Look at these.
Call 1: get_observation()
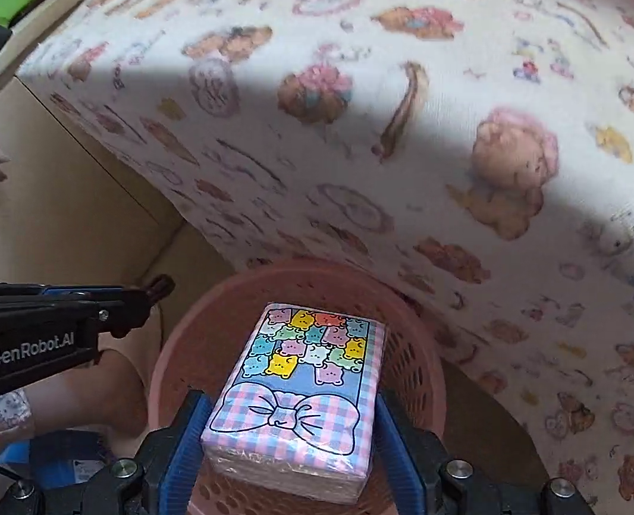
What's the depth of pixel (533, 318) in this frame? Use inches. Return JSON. {"value_in": 5.4}
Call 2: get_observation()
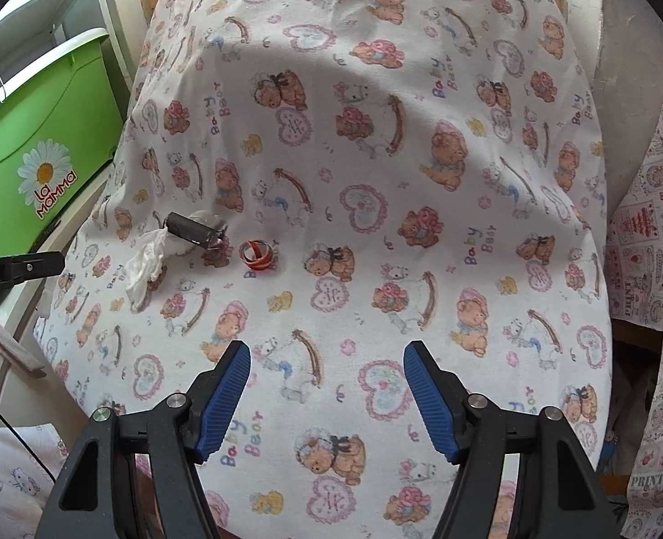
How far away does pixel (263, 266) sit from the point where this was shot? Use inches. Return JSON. {"value_in": 8.0}
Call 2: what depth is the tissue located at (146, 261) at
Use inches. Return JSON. {"value_in": 7.7}
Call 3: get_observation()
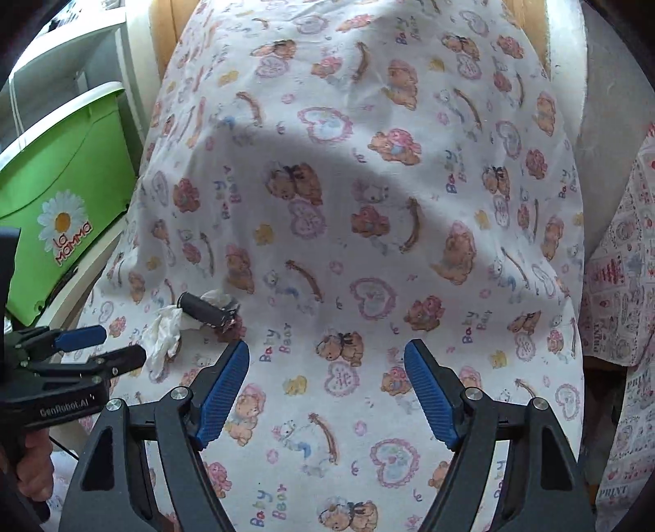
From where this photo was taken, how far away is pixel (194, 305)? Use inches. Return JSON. {"value_in": 7.2}
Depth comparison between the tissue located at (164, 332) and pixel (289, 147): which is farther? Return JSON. {"value": "tissue located at (164, 332)"}
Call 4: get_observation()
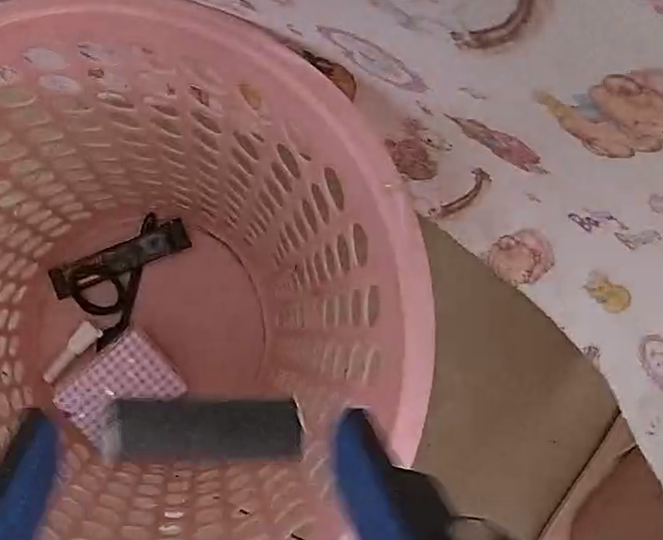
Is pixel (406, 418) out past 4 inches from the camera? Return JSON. {"value": true}
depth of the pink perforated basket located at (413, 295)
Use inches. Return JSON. {"value_in": 6.8}
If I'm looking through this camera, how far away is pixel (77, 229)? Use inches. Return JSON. {"value_in": 13.3}
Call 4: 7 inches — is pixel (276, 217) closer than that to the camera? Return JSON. {"value": false}
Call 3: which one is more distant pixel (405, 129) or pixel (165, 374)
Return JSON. {"value": "pixel (165, 374)"}
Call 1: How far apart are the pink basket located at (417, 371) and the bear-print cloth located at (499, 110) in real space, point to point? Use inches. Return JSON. {"value_in": 9.4}
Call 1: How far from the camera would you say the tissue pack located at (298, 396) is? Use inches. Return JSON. {"value_in": 4.3}
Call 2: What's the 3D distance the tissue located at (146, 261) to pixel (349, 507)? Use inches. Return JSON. {"value_in": 8.9}
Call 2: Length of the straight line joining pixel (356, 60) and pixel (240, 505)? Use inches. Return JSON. {"value_in": 10.2}
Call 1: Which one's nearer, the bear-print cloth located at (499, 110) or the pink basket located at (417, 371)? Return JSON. {"value": "bear-print cloth"}
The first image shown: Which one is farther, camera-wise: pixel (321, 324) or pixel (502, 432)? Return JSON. {"value": "pixel (502, 432)"}
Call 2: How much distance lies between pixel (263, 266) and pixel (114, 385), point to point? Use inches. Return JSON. {"value_in": 6.2}
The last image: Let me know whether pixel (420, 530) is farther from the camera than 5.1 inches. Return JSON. {"value": false}
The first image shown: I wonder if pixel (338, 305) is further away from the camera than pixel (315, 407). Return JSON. {"value": true}
